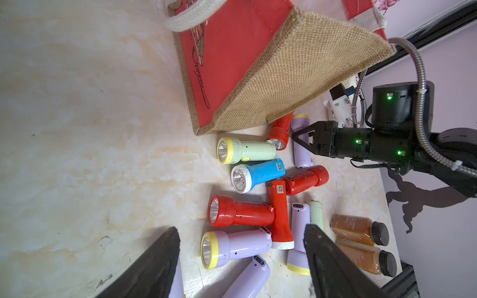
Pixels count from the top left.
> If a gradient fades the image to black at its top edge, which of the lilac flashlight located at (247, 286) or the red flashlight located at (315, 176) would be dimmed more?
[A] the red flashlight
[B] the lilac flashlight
A
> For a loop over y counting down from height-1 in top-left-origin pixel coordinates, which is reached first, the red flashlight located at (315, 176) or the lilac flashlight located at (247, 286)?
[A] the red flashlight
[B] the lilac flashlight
B
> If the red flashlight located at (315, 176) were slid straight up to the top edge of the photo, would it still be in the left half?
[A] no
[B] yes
A
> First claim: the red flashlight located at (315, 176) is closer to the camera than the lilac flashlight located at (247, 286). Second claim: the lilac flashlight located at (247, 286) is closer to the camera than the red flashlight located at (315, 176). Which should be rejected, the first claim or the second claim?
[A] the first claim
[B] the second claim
A
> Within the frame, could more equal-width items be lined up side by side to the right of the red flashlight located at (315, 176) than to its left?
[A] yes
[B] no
B
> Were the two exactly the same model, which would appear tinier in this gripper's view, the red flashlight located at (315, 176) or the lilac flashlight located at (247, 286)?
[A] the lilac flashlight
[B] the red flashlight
B
